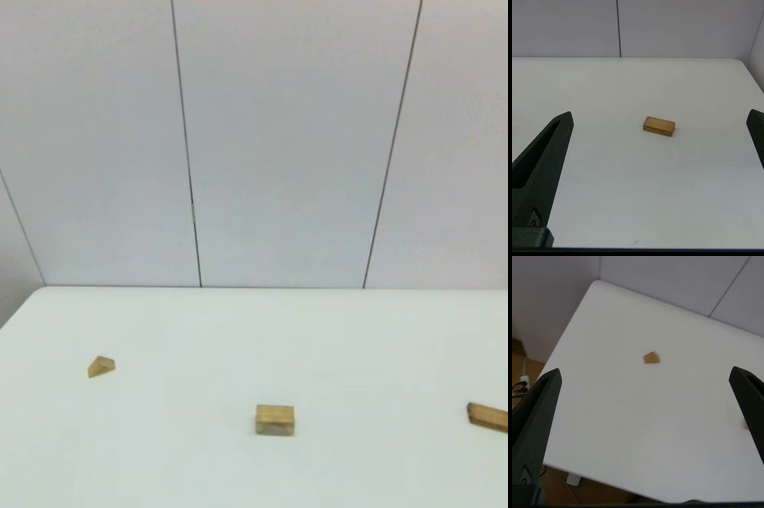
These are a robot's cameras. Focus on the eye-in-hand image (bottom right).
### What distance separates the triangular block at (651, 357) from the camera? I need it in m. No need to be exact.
0.65

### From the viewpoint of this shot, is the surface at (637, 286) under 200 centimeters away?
yes

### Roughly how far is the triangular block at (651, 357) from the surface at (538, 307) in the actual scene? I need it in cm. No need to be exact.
63

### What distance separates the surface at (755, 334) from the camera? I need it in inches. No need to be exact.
31

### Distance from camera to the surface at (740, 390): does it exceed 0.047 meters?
yes

